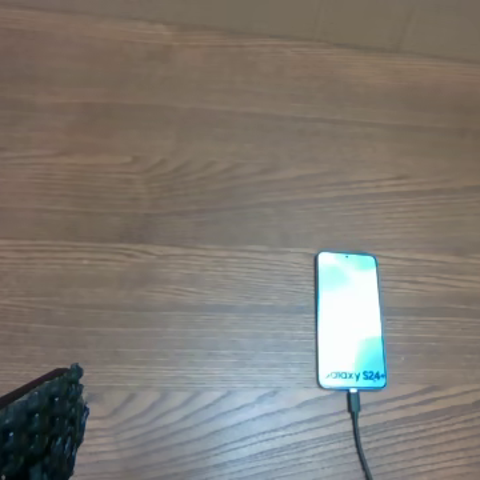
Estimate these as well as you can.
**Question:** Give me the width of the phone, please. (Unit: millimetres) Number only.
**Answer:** 77

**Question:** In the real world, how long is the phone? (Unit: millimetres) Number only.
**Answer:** 157

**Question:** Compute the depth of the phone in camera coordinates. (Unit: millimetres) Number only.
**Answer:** 492

